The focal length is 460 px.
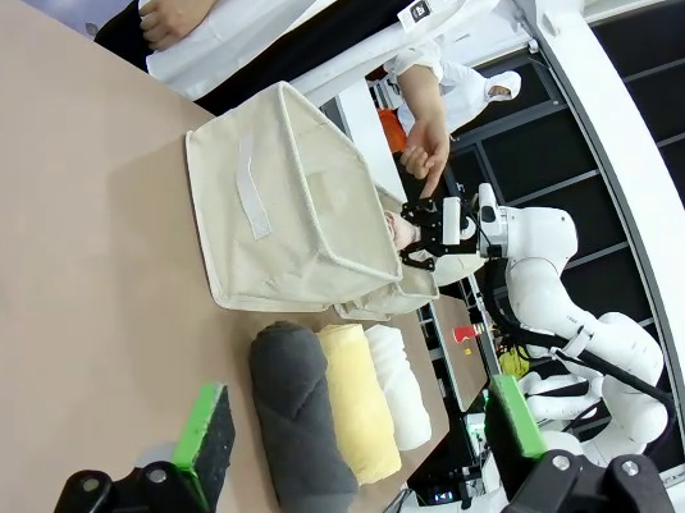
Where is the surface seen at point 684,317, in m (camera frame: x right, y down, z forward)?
(2.920, 0.519, 3.193)

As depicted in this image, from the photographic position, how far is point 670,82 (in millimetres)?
3335

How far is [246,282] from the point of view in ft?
1.536

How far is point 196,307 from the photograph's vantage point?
17.35 inches

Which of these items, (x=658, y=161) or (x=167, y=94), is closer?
(x=167, y=94)

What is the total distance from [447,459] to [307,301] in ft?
6.080

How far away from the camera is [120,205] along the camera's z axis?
0.388 m

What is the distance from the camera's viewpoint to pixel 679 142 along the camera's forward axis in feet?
10.806

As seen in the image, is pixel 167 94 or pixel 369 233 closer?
pixel 167 94

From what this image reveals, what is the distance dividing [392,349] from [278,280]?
349mm

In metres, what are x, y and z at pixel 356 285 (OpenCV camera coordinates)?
(0.018, 0.037, 0.580)

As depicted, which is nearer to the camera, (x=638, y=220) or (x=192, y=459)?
(x=192, y=459)

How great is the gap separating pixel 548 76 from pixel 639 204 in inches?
58.67

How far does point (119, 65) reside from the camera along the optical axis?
0.439 metres

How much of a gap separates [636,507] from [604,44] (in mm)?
4776

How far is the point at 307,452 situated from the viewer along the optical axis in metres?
0.418

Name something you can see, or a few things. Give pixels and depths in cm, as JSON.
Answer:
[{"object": "dark grey towel", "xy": [297, 424], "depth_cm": 42.8}, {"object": "white towel", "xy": [401, 386], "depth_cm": 72.7}, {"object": "pale yellow towel", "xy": [356, 402], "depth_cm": 57.3}]

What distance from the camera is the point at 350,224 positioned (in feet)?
2.392
